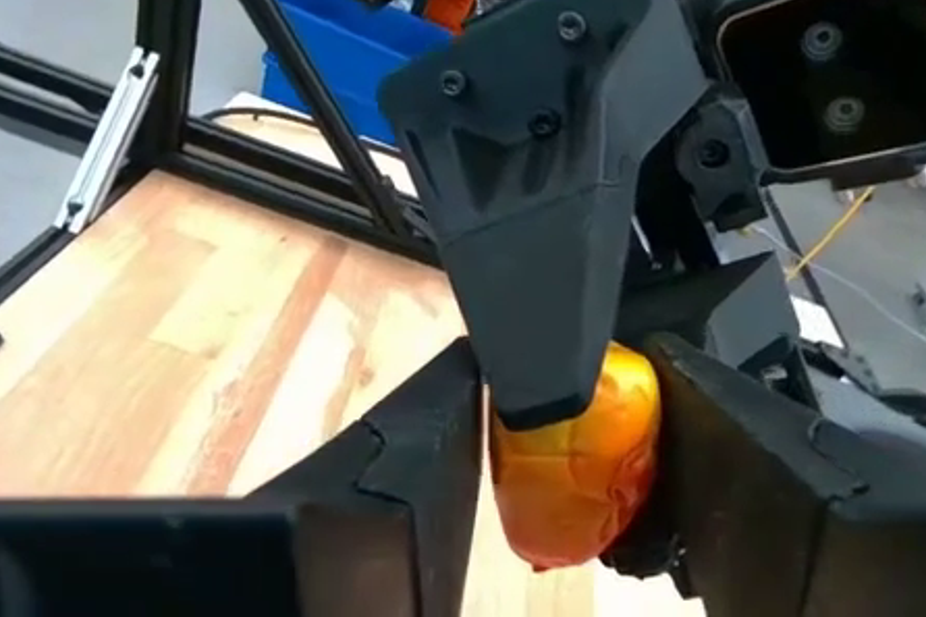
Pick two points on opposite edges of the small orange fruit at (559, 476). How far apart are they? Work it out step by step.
True size ≈ 2.6 cm
Opposite edges: (500, 513), (659, 415)
Size in pixels = √((659 − 500)² + (513 − 415)²) = 187 px
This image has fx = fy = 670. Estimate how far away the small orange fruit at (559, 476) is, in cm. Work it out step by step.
Depth = focal length × true size / size in pixels = 670 × 2.6 / 187 = 9.3 cm
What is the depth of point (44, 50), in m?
2.26
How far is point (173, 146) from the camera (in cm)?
59.0
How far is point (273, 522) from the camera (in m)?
0.03
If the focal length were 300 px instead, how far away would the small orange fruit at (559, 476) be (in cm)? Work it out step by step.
Depth = focal length × true size / size in pixels = 300 × 2.6 / 187 = 4.2 cm
